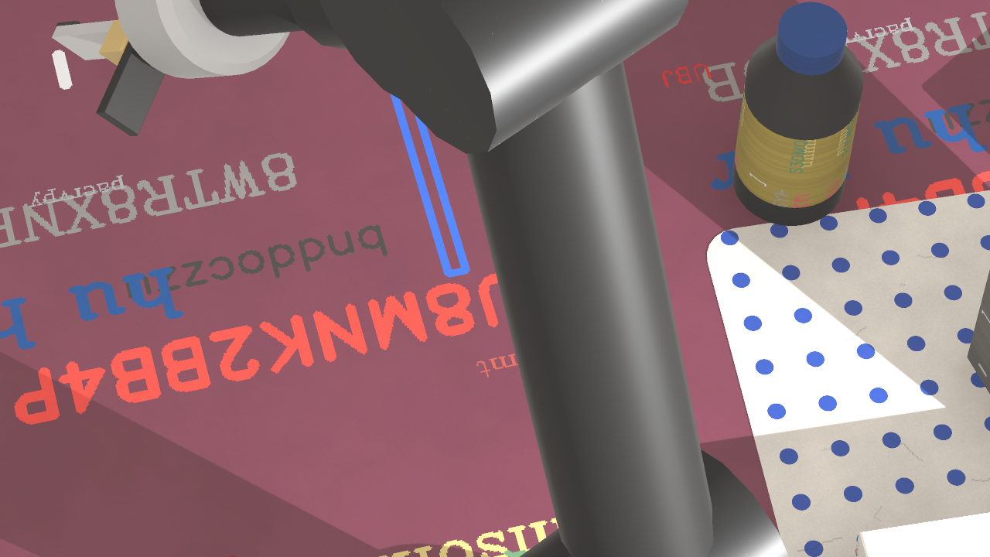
In this picture, how far from the camera is the spot at pixel <13, 344>?
Approx. 158 cm.
I want to know how far the bottle at pixel <798, 118> is from the camera.
Approx. 155 cm.
From the camera's point of view, is the spot at pixel <105, 70> or the spot at pixel <524, 193> farther away?
The spot at pixel <105, 70>.
